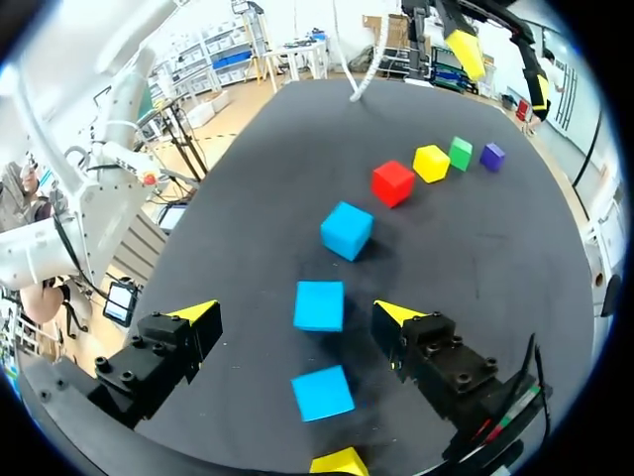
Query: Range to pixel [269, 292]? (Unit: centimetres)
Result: The range from the camera to pixel [269, 292] is 16.5cm.
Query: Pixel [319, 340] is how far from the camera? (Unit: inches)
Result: From the lens, pixel [319, 340] is about 5.4in away.
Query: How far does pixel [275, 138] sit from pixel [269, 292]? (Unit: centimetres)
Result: From pixel [269, 292] to pixel [275, 138] it is 23.7cm.
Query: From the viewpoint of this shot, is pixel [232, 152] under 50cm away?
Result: Yes
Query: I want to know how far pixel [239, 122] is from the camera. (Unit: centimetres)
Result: The distance between the lens and pixel [239, 122] is 213.3cm.
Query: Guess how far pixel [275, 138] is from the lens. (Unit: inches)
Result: From the viewpoint of this photo, pixel [275, 138] is 11.9in away.
